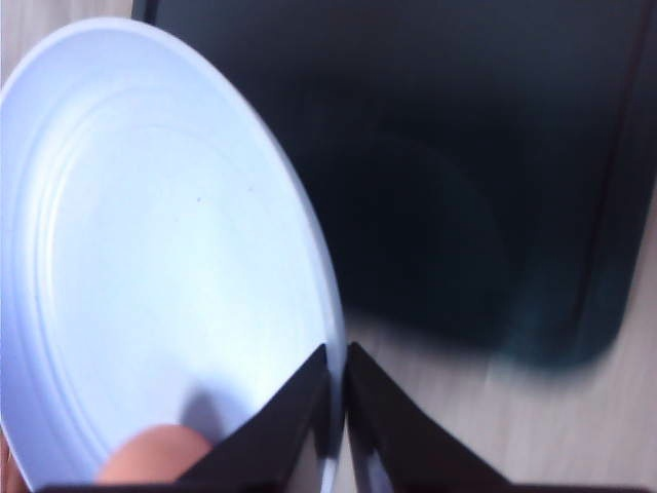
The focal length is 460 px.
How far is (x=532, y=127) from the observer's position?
0.535ft

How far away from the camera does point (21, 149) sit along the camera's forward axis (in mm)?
186

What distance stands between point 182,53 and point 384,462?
0.116 m

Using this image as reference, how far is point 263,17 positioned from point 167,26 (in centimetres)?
6.6

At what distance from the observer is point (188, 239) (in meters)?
0.162

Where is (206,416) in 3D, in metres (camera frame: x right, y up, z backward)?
(-0.046, -0.060, -0.164)

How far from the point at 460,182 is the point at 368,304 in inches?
2.44

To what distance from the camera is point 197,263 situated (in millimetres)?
161

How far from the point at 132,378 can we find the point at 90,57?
0.395ft

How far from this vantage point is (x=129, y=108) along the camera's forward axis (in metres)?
0.158

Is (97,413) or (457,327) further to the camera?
(97,413)

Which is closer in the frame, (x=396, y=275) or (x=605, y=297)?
(x=605, y=297)

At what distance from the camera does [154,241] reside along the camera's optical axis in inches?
6.78

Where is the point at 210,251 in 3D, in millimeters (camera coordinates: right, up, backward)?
(-42, -2, -156)

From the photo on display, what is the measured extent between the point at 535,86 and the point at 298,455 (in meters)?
0.146

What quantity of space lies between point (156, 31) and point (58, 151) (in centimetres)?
8.3

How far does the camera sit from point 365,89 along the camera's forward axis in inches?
7.60

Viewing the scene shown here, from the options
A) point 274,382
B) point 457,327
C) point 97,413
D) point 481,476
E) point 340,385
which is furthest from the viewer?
point 97,413

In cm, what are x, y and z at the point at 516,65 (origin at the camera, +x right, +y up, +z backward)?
(6.3, 6.4, -16.5)

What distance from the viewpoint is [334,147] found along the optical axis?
7.89 inches

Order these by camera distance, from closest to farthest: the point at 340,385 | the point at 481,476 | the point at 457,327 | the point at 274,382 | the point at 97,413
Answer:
the point at 481,476, the point at 340,385, the point at 274,382, the point at 457,327, the point at 97,413

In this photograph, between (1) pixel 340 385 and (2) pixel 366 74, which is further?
(2) pixel 366 74

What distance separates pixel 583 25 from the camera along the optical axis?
15.5 cm
